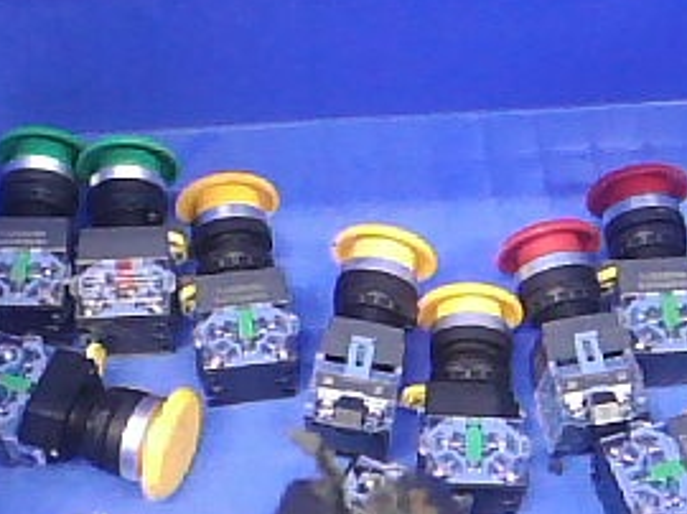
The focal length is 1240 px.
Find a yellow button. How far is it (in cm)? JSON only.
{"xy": [179, 423], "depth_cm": 40.1}
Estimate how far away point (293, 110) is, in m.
0.50
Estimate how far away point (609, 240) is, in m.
0.45
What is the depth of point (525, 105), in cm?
50.9
